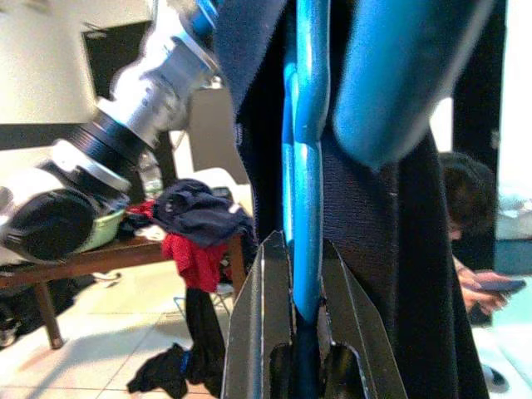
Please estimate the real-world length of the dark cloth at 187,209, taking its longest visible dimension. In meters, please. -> 0.234 meters
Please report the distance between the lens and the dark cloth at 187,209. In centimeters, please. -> 95.3 centimeters
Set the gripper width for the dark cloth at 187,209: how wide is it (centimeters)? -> 14.5 centimeters
